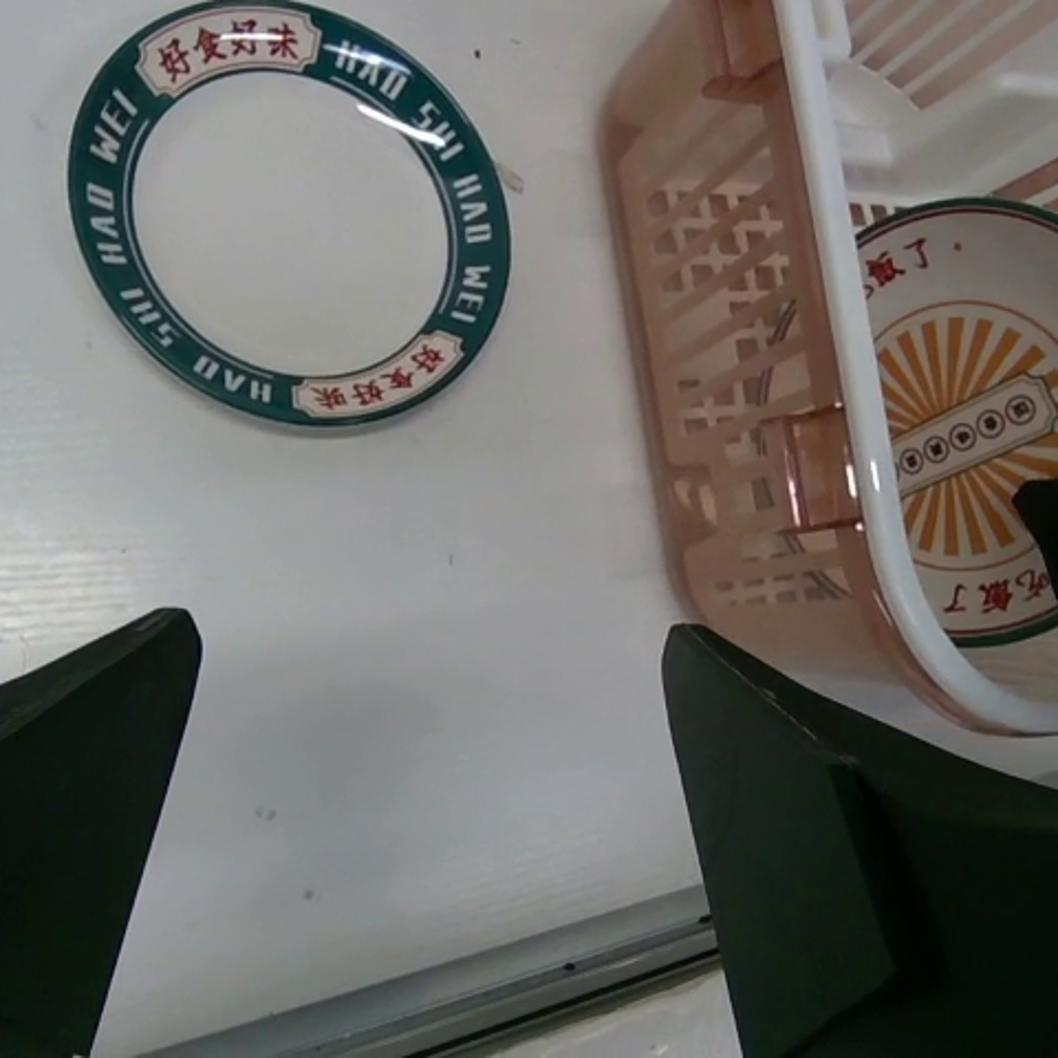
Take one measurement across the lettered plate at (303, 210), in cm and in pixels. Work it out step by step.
True size ≈ 19.7 cm
Opposite edges: (73, 214), (508, 214)
Size in pixels = 508 − 73 = 435 px
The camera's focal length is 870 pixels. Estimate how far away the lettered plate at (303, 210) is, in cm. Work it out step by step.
Distance = focal length × true size ÷ size in pixels = 870 × 19.7 ÷ 435 = 39.4 cm
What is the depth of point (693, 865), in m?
0.449
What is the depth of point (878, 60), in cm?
51.6
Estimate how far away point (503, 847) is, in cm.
40.8
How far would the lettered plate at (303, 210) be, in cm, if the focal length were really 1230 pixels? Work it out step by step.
Distance = focal length × true size ÷ size in pixels = 1230 × 19.7 ÷ 435 = 55.7 cm
